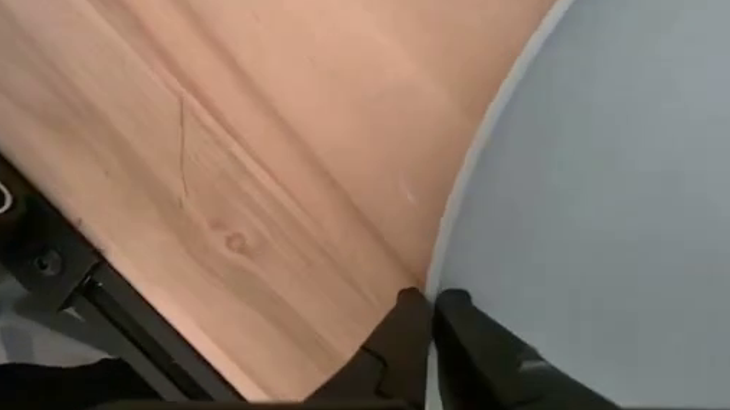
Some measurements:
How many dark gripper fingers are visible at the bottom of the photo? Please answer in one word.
Two

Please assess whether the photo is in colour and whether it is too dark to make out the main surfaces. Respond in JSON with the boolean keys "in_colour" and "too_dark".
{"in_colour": true, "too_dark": false}

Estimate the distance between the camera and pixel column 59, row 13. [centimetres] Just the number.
12.4

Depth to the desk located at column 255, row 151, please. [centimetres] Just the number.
11.8

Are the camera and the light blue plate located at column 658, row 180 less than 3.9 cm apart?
Nope

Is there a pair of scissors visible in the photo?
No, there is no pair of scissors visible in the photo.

